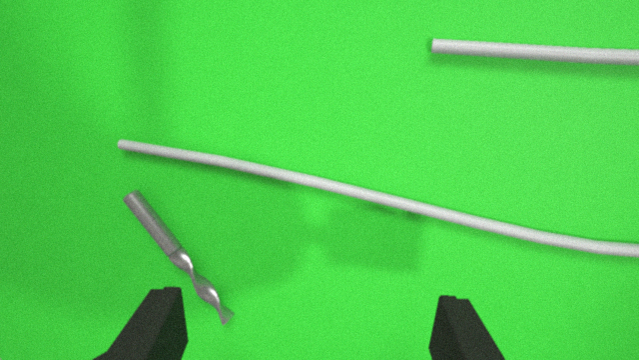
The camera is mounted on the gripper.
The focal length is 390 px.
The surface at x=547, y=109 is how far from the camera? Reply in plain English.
Roughly 0.157 metres from the viewpoint.
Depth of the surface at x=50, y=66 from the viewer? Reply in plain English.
The camera is 0.211 metres from the surface at x=50, y=66.
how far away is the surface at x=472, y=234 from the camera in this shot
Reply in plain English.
Roughly 0.181 metres from the viewpoint.
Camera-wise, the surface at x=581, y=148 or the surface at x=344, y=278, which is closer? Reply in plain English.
The nearer one is the surface at x=581, y=148.
